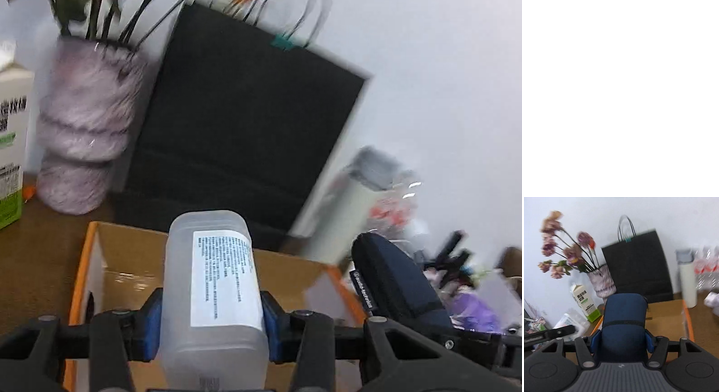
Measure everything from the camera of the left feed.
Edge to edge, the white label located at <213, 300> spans 2.6 cm.
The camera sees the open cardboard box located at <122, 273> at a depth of 39.4 cm.
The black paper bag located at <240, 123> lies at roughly 42.0 cm from the camera.
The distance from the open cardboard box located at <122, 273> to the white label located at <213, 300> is 29.8 cm.
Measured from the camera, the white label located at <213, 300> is 12.1 cm away.
